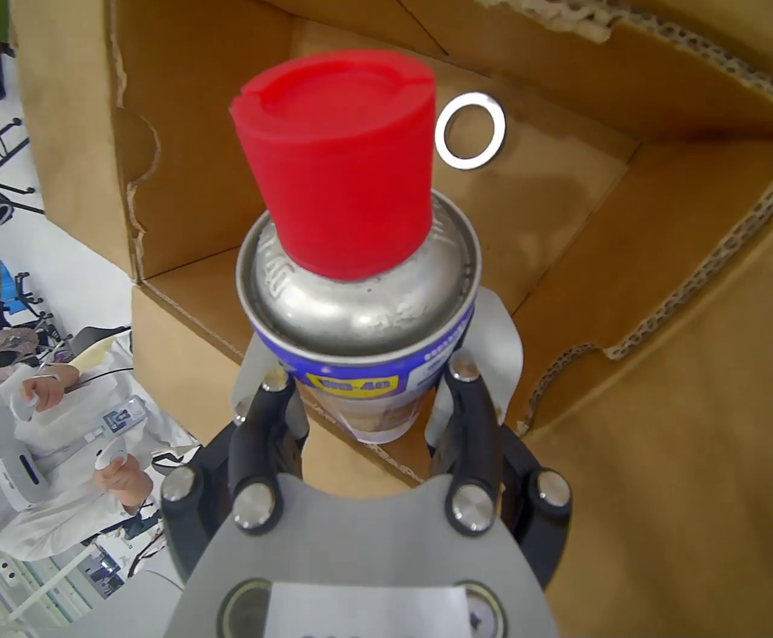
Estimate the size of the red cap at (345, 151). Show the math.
Real size: about 4.6 cm
Endpoints: (323, 54), (373, 274)
Size in pixels = sqrt((373 - 323)^2 + (274 - 54)^2) = 226 px
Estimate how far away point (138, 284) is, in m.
0.246
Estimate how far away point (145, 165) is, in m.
0.202
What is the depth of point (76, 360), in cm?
77.1
